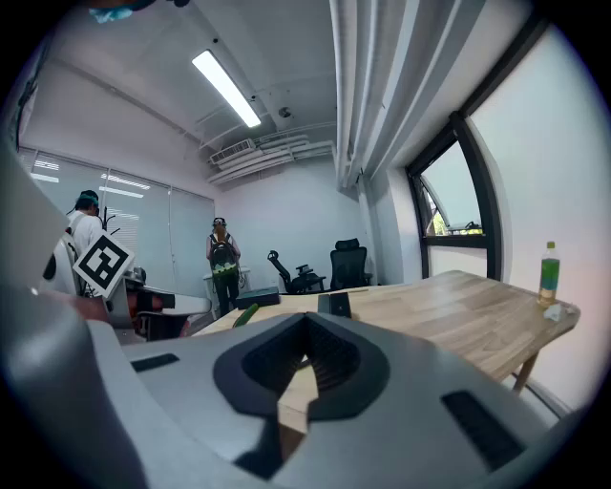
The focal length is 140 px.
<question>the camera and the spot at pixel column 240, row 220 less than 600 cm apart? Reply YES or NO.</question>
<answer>YES</answer>
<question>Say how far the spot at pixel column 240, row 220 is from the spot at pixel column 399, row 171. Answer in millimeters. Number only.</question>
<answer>2969</answer>
